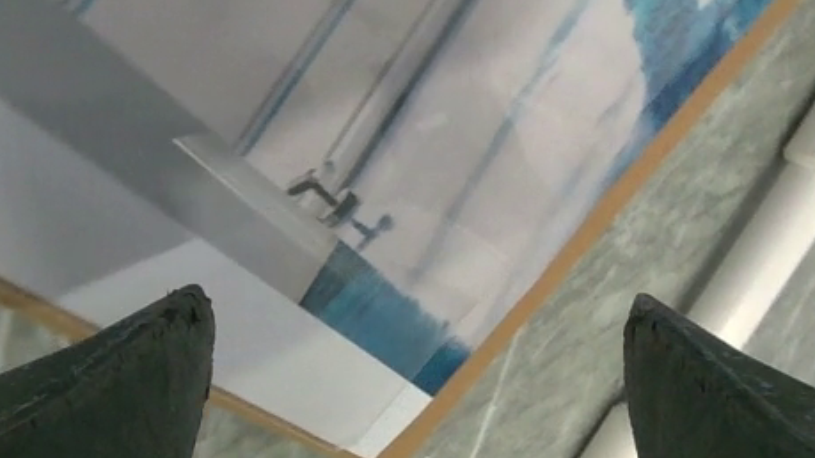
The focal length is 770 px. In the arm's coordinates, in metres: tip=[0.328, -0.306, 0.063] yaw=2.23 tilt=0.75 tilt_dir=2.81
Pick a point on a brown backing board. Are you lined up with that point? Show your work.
Brown backing board: at (50, 316)
Where the gripper would land if lowered vertically: (303, 211)
Offset right in the image ~ -0.057 m
Offset up in the image ~ -0.008 m
Image right, in the arm's axes = (cos(yaw), sin(yaw)) = (cos(2.23), sin(2.23)) = (-0.612, 0.790)
Image up, in the arm's axes = (-sin(yaw), cos(yaw)) = (-0.790, -0.612)
Move = offset right * image right + offset up * image up = -0.057 * (-0.612, 0.790) + (-0.008) * (-0.790, -0.612) = (0.041, -0.040) m
Target = tip + move = (0.328, -0.306) + (0.041, -0.040) = (0.369, -0.346) m
Distance to move = sqrt(0.041**2 + (-0.040)**2) = 0.057 m
Lined up (within 0.02 m)? 0.057 >= 0.02, so no
